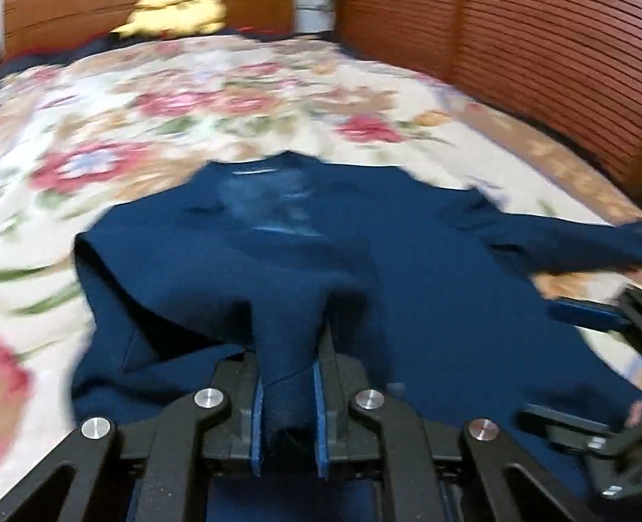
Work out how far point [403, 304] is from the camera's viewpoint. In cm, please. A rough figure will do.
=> I'd say 34 centimeters.
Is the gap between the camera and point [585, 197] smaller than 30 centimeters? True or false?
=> false
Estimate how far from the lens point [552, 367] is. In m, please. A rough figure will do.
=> It's 0.28 meters away.
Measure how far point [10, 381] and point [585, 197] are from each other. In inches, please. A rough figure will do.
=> About 33 inches.
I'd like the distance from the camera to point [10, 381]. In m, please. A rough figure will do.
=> I'd say 0.22 meters.
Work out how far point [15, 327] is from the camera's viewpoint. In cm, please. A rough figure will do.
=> Roughly 26 centimeters from the viewpoint.
